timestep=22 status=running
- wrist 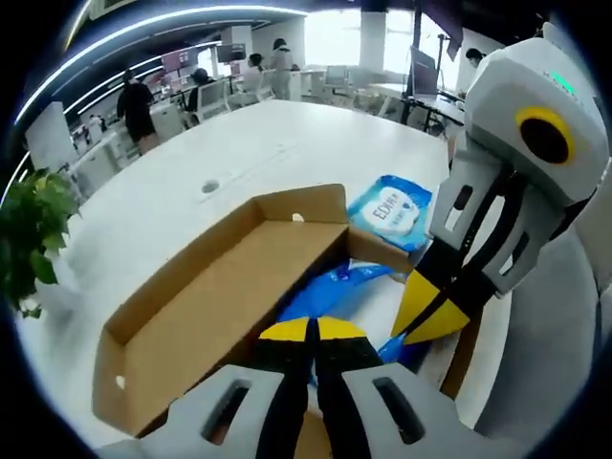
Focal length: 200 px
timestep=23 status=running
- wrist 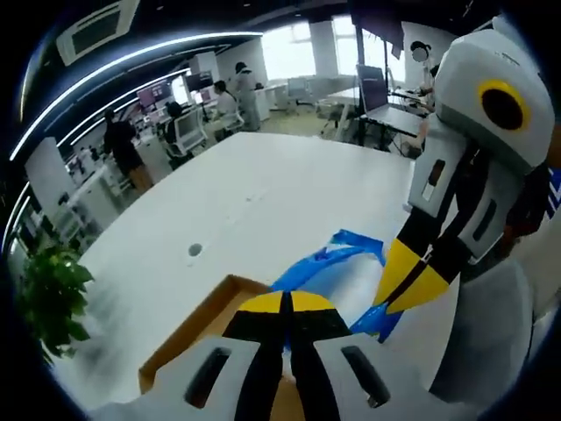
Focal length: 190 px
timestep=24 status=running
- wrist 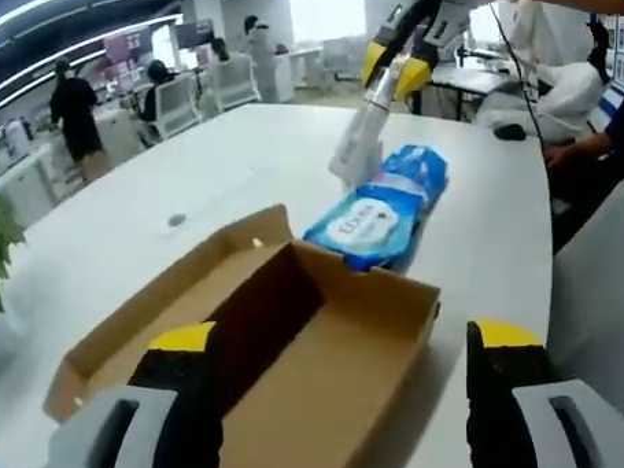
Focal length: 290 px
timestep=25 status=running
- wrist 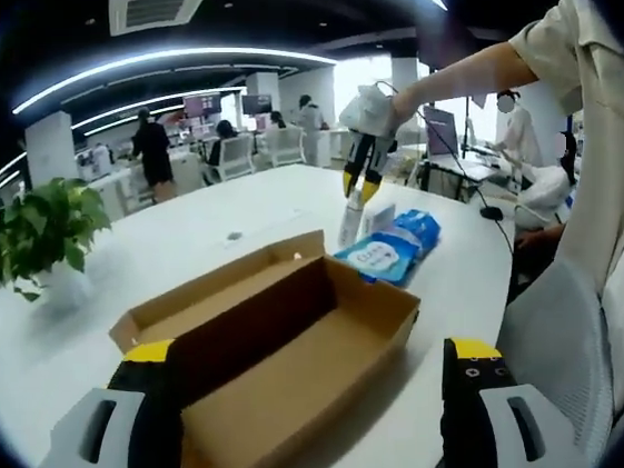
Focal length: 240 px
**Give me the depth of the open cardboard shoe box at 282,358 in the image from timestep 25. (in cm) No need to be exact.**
I'd say 28 centimetres.

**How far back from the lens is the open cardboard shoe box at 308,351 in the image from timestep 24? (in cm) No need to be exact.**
About 28 centimetres.

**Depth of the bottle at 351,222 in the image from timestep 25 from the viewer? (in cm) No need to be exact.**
Maybe 44 centimetres.

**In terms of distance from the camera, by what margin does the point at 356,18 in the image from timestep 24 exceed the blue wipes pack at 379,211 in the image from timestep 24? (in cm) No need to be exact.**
By about 362 centimetres.

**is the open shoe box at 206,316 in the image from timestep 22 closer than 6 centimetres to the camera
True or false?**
false

